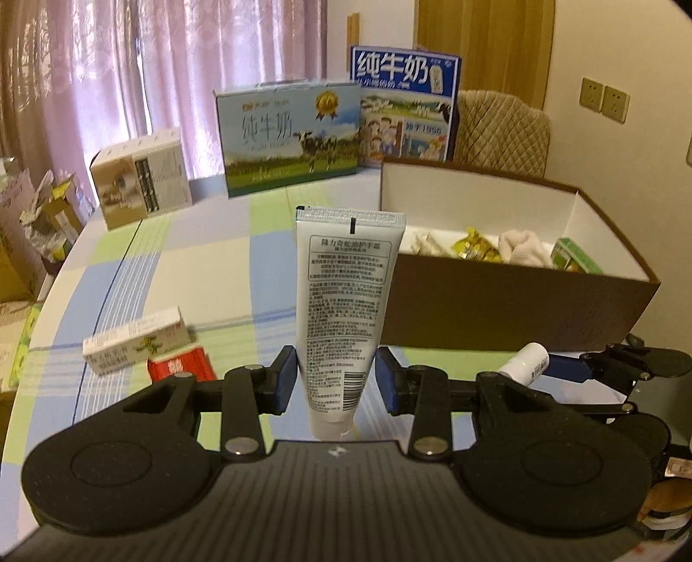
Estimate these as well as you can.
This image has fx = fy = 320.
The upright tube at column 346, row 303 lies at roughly 11.7 centimeters from the camera.
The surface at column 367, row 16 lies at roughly 76.0 centimeters from the camera.
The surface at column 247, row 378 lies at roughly 9.7 centimeters from the camera.
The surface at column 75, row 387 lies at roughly 26.1 centimeters from the camera.
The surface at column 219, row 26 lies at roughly 103.7 centimeters from the camera.
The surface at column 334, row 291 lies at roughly 11.4 centimeters from the camera.
